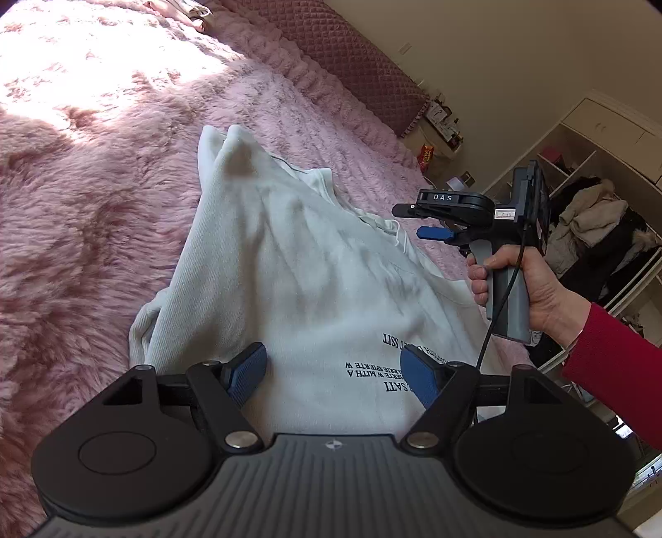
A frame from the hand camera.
Seen from the camera, of the point at (516, 330) and the pale white T-shirt near (298, 282) the further one is the point at (516, 330).
Seen from the camera, of the point at (399, 77) and the pink furry bedspread near (83, 174) the further one is the point at (399, 77).
Seen from the camera, of the point at (387, 167) and the point at (327, 157) the further one is the point at (387, 167).
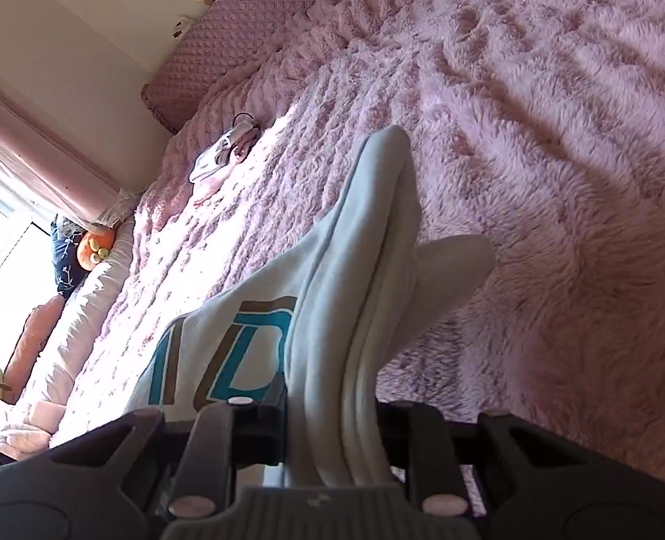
Seen from the camera, of the point at (196, 98) and the quilted pink headboard near (269, 10) the further one is the point at (196, 98).
Seen from the camera, of the point at (77, 84) and the point at (39, 168) the further one is the point at (77, 84).
Seen from the camera, of the point at (146, 249) and the point at (573, 372) the further one is the point at (146, 249).
